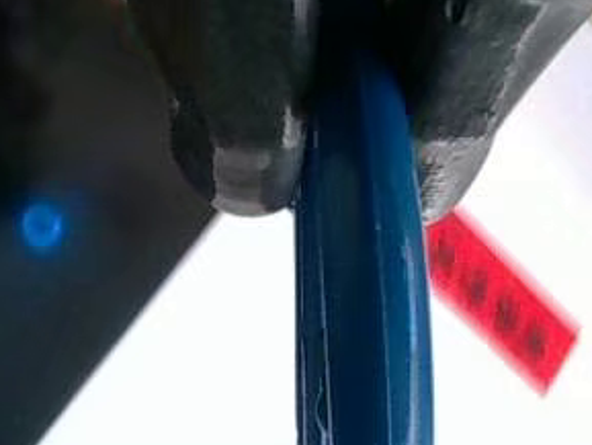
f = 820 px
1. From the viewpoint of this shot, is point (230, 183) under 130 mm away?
Yep.
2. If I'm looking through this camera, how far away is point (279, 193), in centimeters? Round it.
8 cm.
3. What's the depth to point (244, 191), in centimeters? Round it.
8 cm.
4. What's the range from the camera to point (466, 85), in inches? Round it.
3 in.
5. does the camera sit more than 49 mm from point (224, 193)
Yep.
